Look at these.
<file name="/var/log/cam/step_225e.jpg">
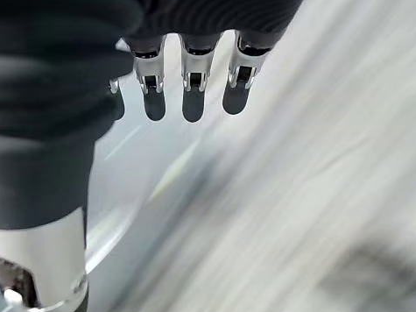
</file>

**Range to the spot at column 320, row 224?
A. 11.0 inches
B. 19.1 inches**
B

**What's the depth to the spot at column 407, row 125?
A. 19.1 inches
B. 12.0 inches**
A

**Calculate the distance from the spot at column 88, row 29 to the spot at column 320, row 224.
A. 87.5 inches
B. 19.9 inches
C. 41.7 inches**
B

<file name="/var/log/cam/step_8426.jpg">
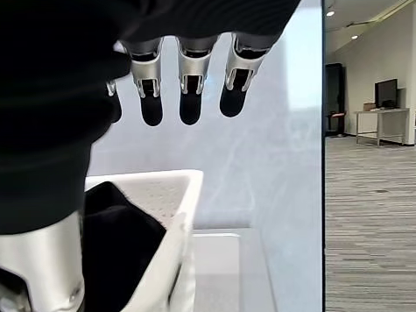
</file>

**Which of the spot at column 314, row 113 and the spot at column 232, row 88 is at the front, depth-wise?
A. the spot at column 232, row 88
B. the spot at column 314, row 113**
A

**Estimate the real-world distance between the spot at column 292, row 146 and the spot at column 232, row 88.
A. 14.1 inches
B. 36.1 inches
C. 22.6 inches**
A

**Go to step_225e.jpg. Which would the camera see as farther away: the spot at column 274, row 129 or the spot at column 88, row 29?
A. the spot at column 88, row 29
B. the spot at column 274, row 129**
B

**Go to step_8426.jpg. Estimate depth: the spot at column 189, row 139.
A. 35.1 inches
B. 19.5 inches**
B

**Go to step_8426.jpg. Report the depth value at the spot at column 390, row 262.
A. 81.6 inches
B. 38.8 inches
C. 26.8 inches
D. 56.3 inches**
D

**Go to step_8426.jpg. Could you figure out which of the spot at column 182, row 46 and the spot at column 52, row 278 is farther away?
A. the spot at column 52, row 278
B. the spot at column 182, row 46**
B

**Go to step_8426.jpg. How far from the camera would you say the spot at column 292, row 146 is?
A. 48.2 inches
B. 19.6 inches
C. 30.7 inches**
B

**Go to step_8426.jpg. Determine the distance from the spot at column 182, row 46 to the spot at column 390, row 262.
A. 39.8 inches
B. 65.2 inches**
B

